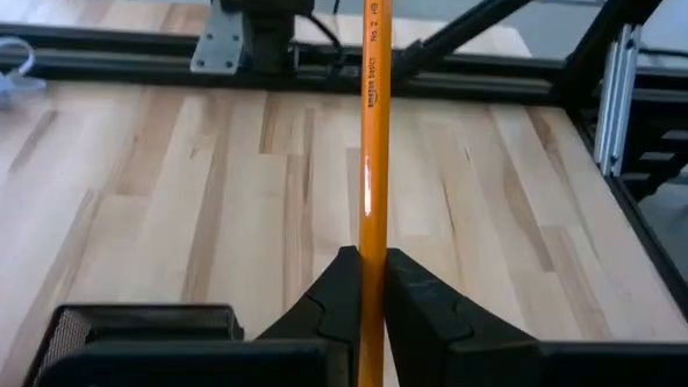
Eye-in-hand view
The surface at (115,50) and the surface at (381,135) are 44cm apart.
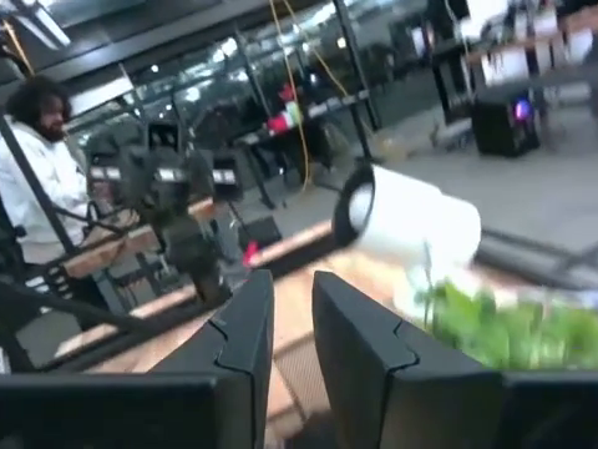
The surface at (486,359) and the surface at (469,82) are 417cm apart.
